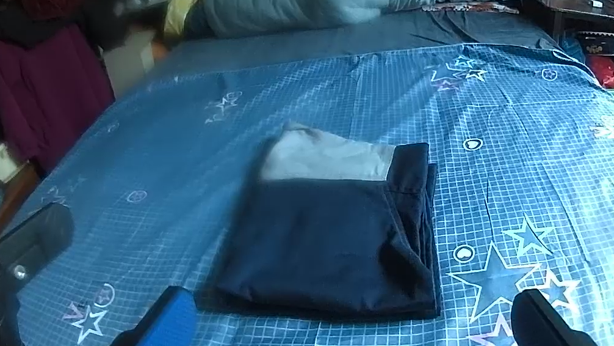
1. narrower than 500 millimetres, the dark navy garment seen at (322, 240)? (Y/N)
Y
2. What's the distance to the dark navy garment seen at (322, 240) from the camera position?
468 millimetres
